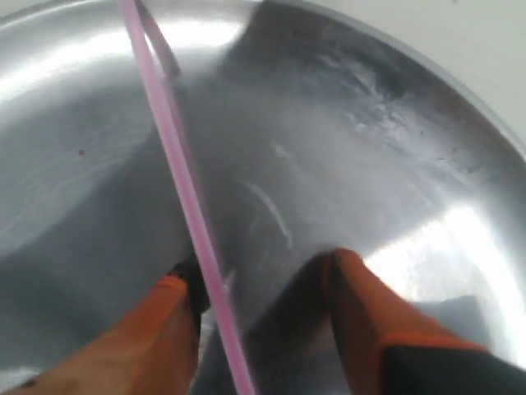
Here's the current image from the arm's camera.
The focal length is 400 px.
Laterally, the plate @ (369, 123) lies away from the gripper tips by 4 centimeters right.
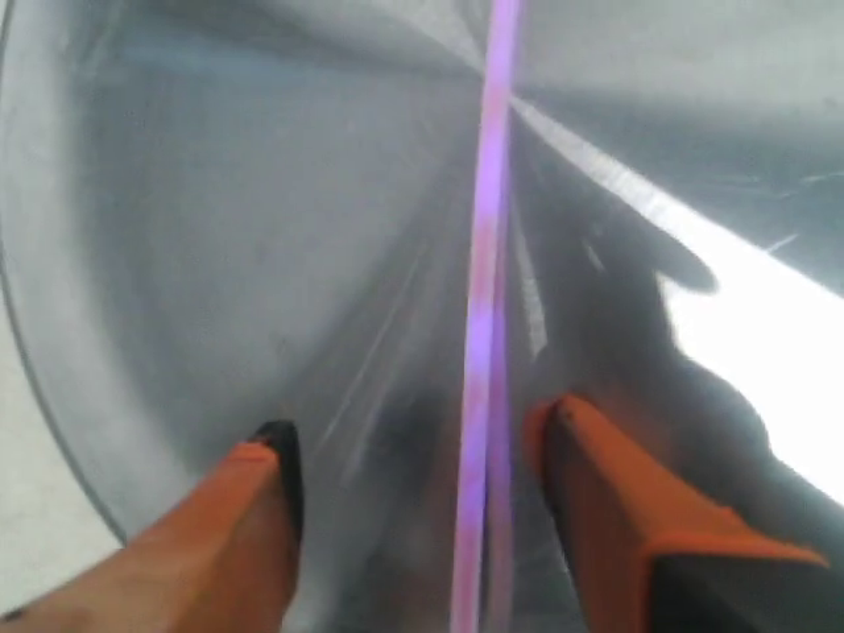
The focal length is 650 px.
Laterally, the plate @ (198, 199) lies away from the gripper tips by 6 centimeters left.
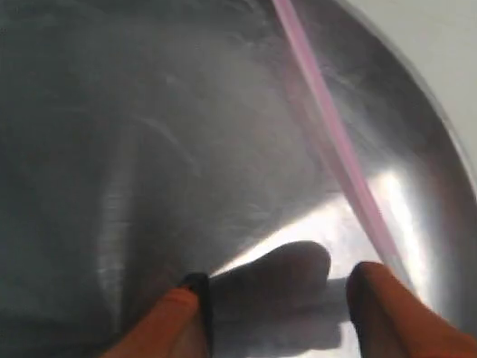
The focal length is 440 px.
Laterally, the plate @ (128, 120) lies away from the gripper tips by 5 centimeters left.
